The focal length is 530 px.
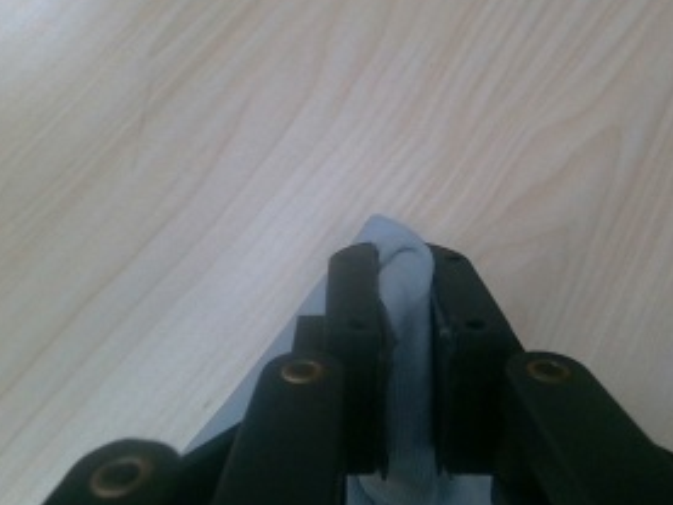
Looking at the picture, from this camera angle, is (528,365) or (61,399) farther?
(61,399)

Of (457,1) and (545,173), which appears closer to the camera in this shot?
(545,173)

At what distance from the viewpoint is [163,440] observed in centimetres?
18.7

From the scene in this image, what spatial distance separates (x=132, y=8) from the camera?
23.5 cm

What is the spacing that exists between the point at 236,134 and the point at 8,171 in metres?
0.092

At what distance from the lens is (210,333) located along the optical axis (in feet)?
0.651

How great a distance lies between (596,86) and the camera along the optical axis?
0.237 m

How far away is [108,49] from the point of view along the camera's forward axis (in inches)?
9.01

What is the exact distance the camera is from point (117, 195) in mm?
211

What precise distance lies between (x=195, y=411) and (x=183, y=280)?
0.049m

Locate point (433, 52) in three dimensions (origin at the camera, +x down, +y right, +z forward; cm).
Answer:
(-9.0, 4.4, 23.7)

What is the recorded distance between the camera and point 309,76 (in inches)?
9.06

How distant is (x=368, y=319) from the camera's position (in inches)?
3.25

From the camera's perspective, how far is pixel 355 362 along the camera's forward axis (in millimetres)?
80

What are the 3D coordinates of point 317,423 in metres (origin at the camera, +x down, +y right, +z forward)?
(0.020, -0.002, 0.062)

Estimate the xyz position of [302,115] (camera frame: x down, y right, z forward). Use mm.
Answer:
(-58, -14, 225)

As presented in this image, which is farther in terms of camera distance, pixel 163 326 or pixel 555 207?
pixel 555 207

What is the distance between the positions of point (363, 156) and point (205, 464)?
0.173 m

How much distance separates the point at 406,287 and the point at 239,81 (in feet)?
0.540

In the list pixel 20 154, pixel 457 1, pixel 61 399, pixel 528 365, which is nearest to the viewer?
pixel 528 365

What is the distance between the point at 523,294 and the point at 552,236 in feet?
0.096

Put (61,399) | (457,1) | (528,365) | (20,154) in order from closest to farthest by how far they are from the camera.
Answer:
1. (528,365)
2. (61,399)
3. (20,154)
4. (457,1)

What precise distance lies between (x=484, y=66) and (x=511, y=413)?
20.2 cm
